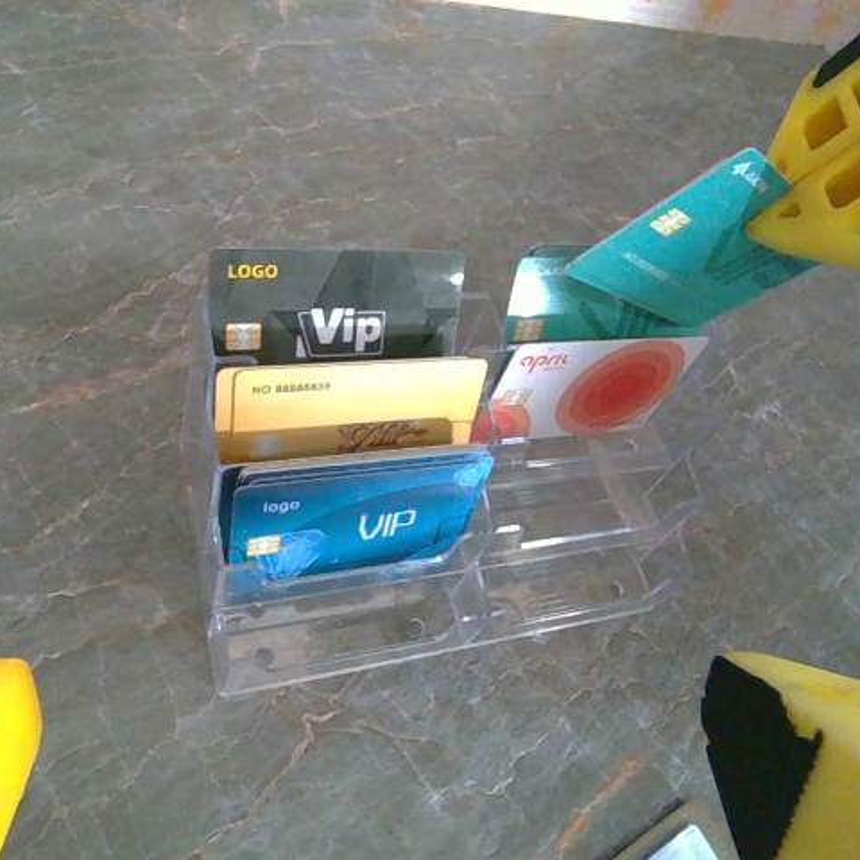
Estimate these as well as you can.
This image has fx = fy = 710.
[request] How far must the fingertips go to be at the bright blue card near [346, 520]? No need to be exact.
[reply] Close to 14cm.
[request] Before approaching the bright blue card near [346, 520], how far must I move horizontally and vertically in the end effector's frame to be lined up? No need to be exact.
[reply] You'd move 1cm left and 6cm down.
